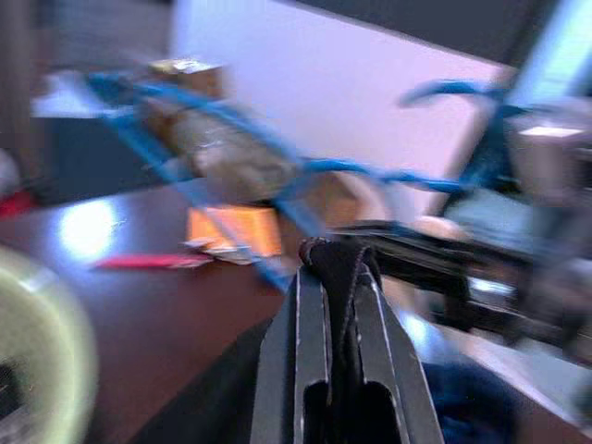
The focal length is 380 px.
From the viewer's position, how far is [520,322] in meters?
0.185

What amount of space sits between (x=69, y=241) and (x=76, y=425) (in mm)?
306

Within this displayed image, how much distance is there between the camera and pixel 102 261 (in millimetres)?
444

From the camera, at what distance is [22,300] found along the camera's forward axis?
0.281 m

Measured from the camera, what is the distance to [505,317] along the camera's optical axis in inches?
7.32

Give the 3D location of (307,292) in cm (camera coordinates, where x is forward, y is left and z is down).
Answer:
(8.3, -0.1, 1.6)

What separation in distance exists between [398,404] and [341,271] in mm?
32

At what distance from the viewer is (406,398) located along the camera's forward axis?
0.206ft

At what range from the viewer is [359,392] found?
0.217 ft

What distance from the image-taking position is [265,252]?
1.709 ft

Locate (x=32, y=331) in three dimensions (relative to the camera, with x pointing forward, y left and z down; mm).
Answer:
(275, 206, 85)

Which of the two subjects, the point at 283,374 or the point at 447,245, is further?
the point at 447,245

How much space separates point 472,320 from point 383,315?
139 millimetres

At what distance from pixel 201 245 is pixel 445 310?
1.245ft

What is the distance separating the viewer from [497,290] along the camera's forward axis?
18.7cm

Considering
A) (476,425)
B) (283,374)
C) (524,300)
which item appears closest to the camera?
(283,374)

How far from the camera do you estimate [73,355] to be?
0.811 feet

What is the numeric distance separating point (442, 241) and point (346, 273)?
13.8cm

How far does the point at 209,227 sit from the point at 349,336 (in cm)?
50.0

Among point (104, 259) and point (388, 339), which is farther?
point (104, 259)

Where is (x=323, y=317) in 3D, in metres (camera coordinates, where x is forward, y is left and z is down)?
(0.076, -0.004, 0.020)

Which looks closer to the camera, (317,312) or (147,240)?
(317,312)

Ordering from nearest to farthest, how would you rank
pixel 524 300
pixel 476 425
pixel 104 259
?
pixel 524 300, pixel 476 425, pixel 104 259
